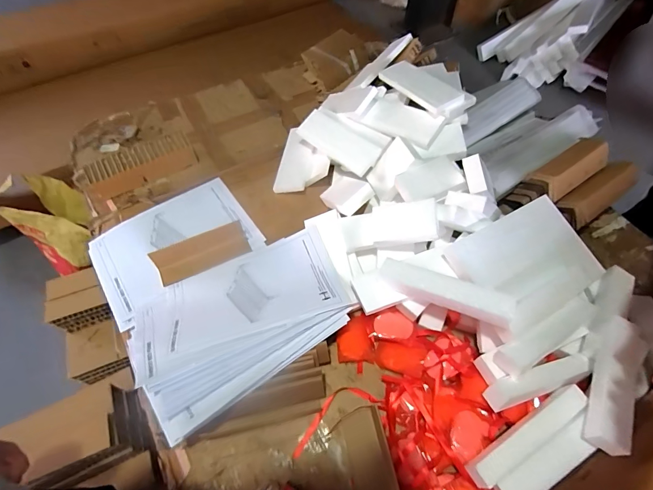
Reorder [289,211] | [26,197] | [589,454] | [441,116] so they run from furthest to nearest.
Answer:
[26,197] > [289,211] > [441,116] > [589,454]

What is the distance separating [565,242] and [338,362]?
1.484 ft

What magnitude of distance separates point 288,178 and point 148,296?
0.38 metres

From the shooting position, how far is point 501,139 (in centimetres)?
83.5

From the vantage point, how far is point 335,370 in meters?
0.62

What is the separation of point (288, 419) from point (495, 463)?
0.29m

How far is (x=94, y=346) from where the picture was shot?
1019 mm

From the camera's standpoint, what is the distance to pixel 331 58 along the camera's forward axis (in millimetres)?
1026

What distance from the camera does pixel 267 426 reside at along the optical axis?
0.56m

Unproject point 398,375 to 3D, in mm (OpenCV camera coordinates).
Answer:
(117, 213, 601)

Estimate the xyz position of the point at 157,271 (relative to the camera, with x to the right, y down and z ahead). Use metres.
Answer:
(-0.324, 0.052, 0.704)

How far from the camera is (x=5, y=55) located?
1.86 metres

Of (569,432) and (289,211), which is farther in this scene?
(289,211)

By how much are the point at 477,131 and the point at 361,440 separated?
26.86 inches

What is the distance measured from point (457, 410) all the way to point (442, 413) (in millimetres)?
23

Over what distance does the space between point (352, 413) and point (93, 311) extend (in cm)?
80.0

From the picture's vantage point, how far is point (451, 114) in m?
0.71

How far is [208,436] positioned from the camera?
0.56 meters

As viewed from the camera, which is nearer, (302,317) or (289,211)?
(302,317)

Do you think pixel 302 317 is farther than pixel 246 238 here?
No

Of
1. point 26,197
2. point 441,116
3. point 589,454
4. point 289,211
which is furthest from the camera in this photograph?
point 26,197

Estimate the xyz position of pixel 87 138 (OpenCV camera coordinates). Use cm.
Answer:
(-63.3, -28.2, 97.1)

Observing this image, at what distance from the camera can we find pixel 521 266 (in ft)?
2.01
